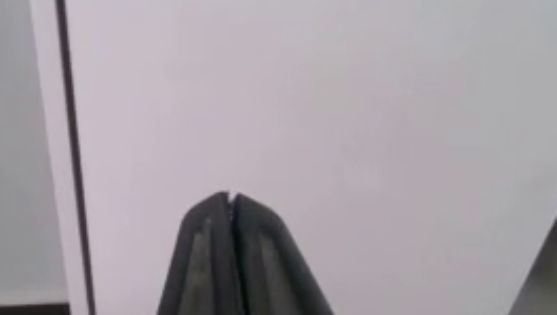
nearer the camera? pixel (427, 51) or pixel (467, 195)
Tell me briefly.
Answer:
Should be pixel (427, 51).
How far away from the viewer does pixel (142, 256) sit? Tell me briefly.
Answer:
I'd say 31.0 cm.
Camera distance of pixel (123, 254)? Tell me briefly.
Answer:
Roughly 30.7 cm.
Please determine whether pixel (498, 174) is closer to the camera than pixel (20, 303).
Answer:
yes
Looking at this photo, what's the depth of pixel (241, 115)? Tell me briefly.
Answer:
I'd say 27.5 cm.
